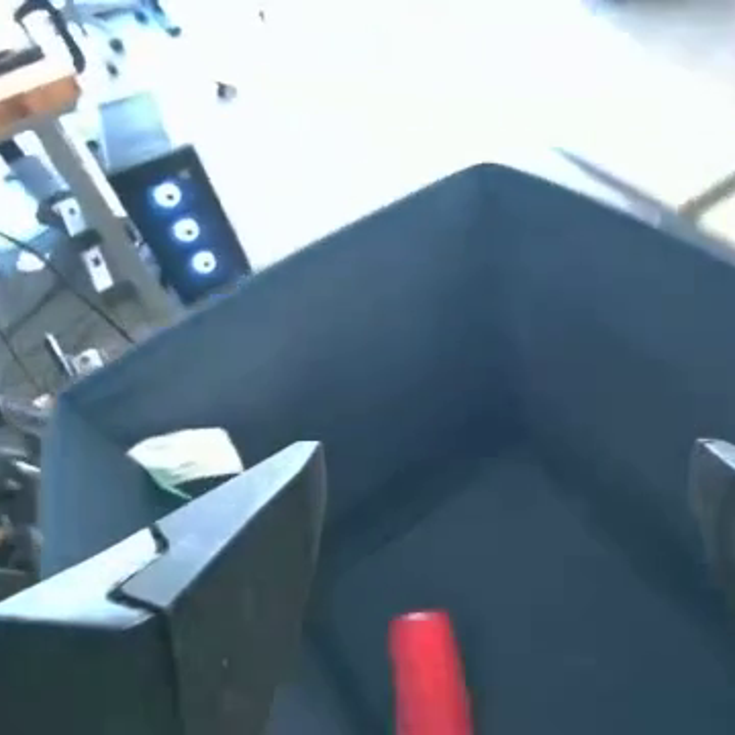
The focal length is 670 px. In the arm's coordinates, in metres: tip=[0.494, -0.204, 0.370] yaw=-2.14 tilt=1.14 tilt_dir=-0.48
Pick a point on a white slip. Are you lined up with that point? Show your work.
White slip: pixel (184, 460)
Where the gripper would land, going straight down: below the image
Error right in the image ≈ -0.190 m
Error up in the image ≈ 0.142 m
Image right, in the arm's axes = (cos(yaw), sin(yaw)) = (cos(-2.14), sin(-2.14)) = (-0.539, -0.842)
Image up, in the arm's axes = (-sin(yaw), cos(yaw)) = (0.842, -0.539)
Move = error right · image right + error up · image up = -0.190 · (-0.539, -0.842) + 0.142 · (0.842, -0.539) = (0.222, 0.083) m
Target = tip + move = (0.494, -0.204) + (0.222, 0.083) = (0.716, -0.121) m
Distance to move = √(0.222² + 0.083²) = 0.237 m
Lined up (within 0.02 m)? 0.237 ≥ 0.02, so no
